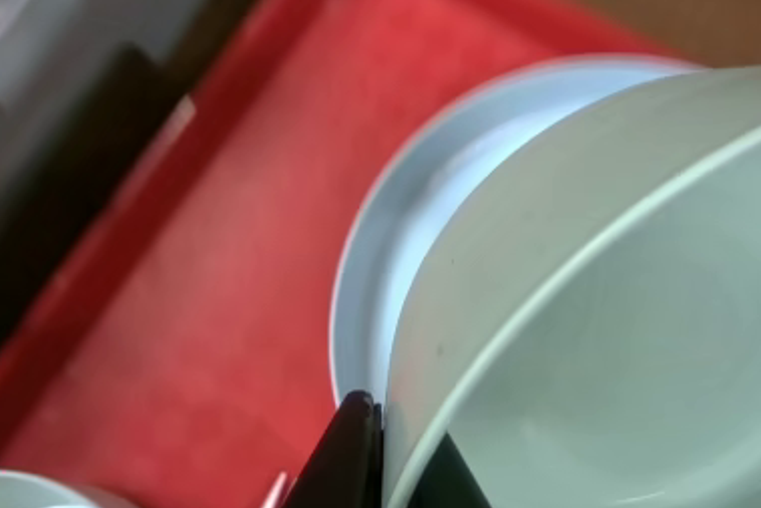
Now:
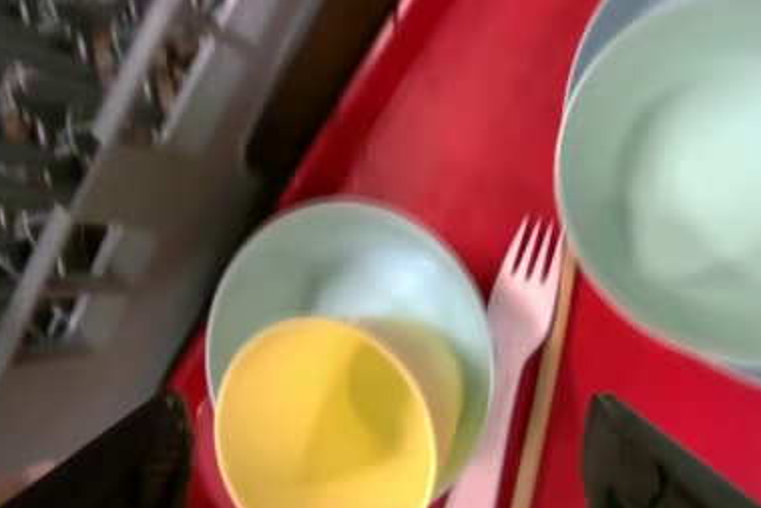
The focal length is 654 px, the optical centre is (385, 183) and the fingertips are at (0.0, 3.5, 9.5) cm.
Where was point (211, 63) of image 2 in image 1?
out of view
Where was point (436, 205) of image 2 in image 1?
[148, 448]
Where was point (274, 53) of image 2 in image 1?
out of view
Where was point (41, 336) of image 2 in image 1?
out of view
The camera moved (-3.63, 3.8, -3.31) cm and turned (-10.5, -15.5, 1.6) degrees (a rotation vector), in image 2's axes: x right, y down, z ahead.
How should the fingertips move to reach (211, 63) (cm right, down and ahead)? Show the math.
In image 1: out of view, so can't triangulate
Depth by eye ≈ 25.6 cm
Right of the camera = (x - centre x) × depth / focal length = (211 - 385) × 25.6 / 654 = -6.8 cm
Down from the camera = (y - centre y) × depth / focal length = (63 - 183) × 25.6 / 654 = -4.7 cm
From the fingertips = (right, down, depth) - fingertips = (-6.8, -4.7, 25.6) - (0.0, 3.5, 9.5) = (-6.8, -8.2, 16.1) cm
Would closing now pinch that exact spot? no
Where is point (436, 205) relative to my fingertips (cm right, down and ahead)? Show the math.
In image 1: (148, 448)
Lens distortion: small
With the camera's turn undone = (148, 448) rotated by (10.5, 15.5, -1.6) degrees = (347, 309)
Shift in y = 309 - 205 = 104 px
Pixels from centre = 309 - 183 = 126 px
Depth = (focal length × move down - pixels from centre × move ahead) / shift = (654 × 3.8 - 126 × (-3.31)) / 104 = (2485.2 - (-417.06)) / 104 = 2902.26 / 104 = 27.9 cm
Right of the camera = (x - centre x) × depth / focal length = (436 - 385) × 27.9 / 654 = 2.2 cm
Down from the camera = (y - centre y) × depth / focal length = (205 - 183) × 27.9 / 654 = 0.9 cm
From the fingertips = (right, down, depth) - fingertips = (2.2, 0.9, 27.9) - (0.0, 3.5, 9.5) = (2.2, -2.6, 18.4) cm
Would closing now pinch that exact spot? no
